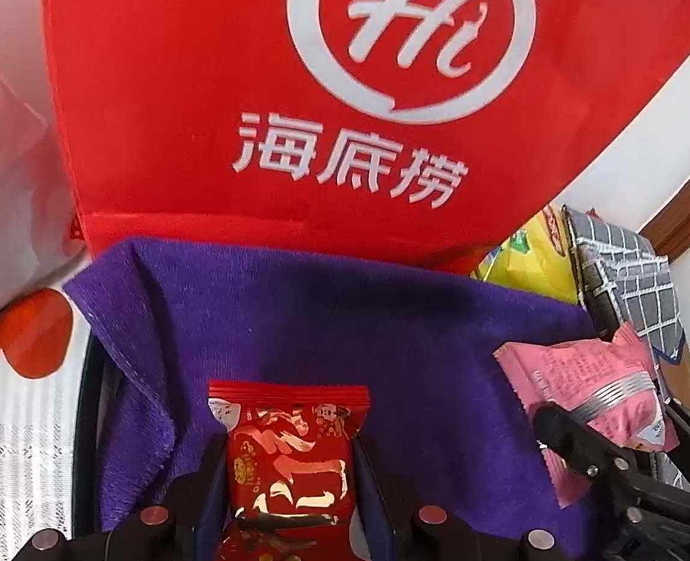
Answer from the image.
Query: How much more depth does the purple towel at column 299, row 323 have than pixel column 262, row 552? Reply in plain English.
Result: The additional distance from the camera to the purple towel at column 299, row 323, beyond pixel column 262, row 552, is 10.4 cm.
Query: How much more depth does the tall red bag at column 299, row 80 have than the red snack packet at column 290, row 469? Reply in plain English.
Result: The additional distance from the camera to the tall red bag at column 299, row 80, beyond the red snack packet at column 290, row 469, is 2.1 cm.
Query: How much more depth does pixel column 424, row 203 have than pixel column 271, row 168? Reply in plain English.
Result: The additional distance from the camera to pixel column 424, row 203, beyond pixel column 271, row 168, is 2.8 cm.
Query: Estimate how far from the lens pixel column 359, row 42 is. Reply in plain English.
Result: Pixel column 359, row 42 sits 10.2 cm from the camera.
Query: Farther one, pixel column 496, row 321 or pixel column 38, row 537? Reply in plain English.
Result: Out of pixel column 496, row 321 and pixel column 38, row 537, the one further from the camera is pixel column 496, row 321.
